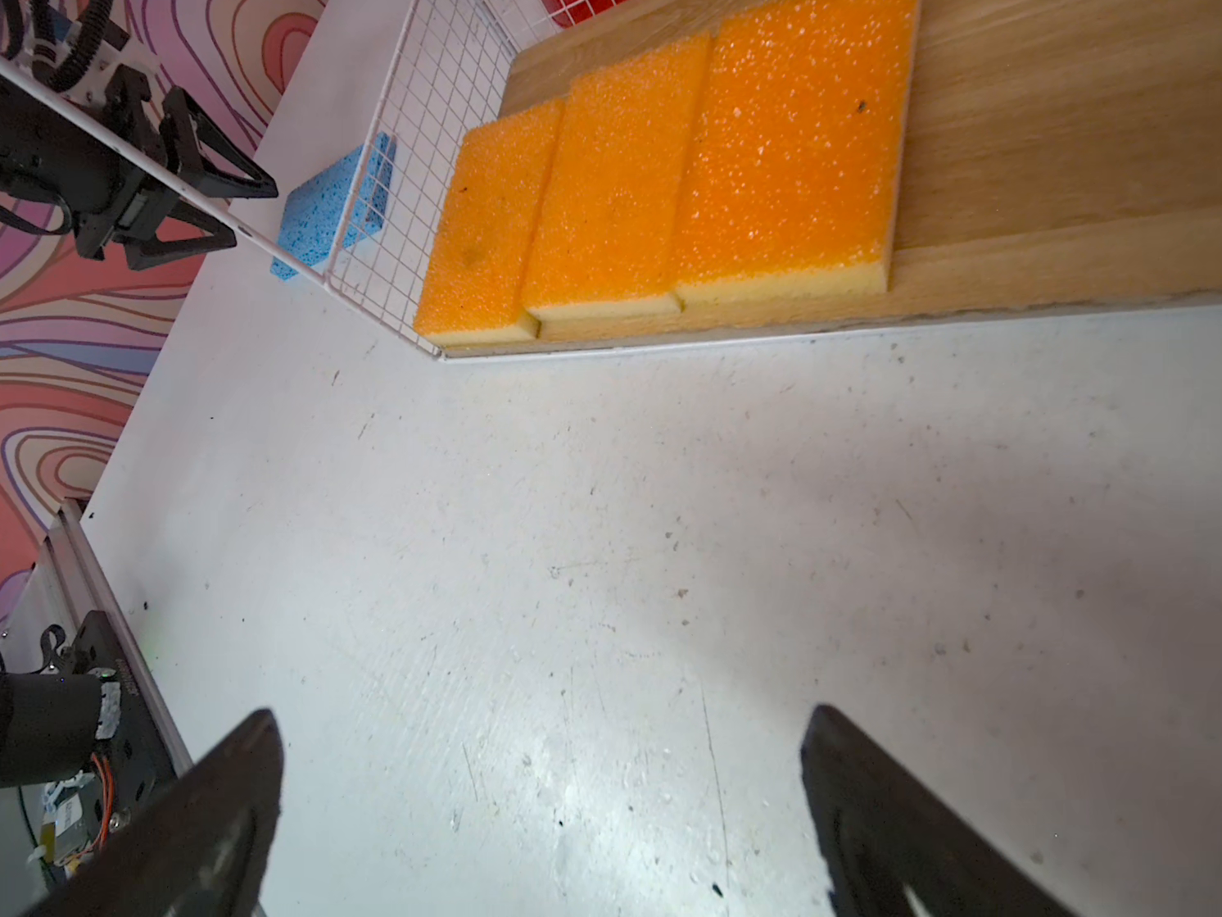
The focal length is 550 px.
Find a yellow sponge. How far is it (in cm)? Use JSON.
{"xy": [469, 310], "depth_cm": 26.3}
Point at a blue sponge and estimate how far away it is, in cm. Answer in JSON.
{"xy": [316, 205], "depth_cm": 43.4}
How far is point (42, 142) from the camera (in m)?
0.296
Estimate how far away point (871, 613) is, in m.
0.166
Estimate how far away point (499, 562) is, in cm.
25.0
